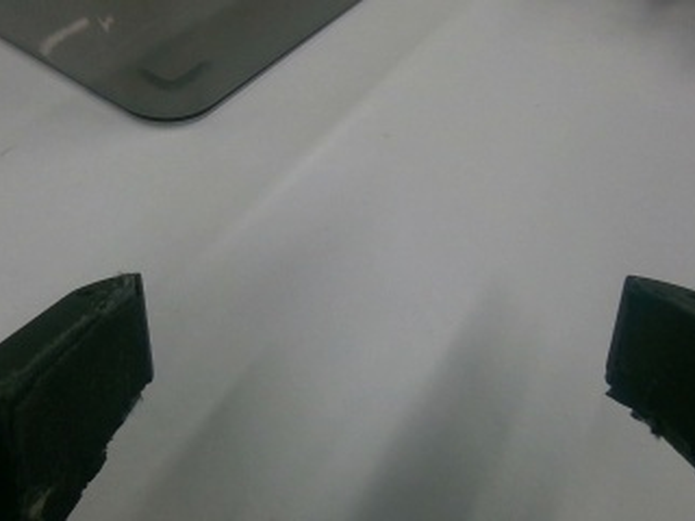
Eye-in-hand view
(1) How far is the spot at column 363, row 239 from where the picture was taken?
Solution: The camera is 15.4 cm from the spot at column 363, row 239.
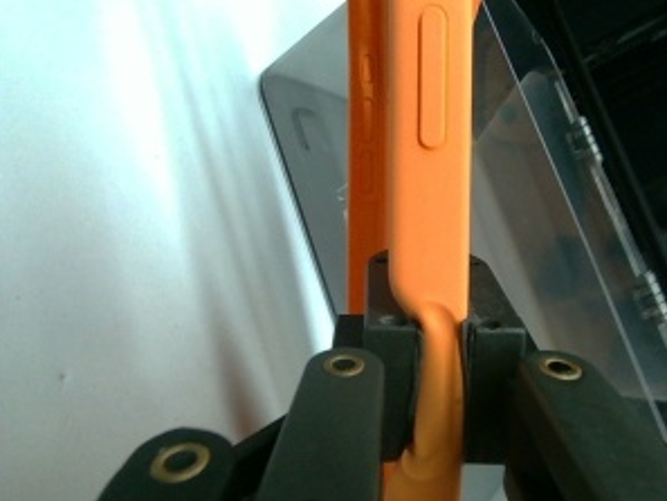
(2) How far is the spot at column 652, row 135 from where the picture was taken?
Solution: The camera is 144.1 cm from the spot at column 652, row 135.
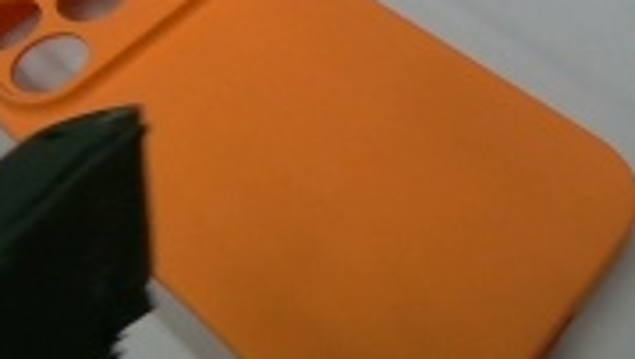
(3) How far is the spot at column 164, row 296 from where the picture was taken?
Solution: The camera is 15.7 cm from the spot at column 164, row 296.
